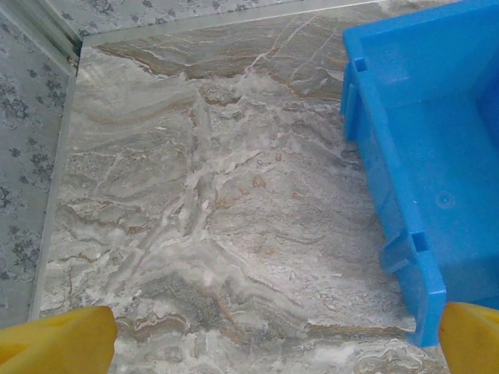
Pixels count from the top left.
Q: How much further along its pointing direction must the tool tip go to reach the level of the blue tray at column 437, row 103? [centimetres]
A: approx. 28.4cm
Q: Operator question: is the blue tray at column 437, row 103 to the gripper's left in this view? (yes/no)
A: no
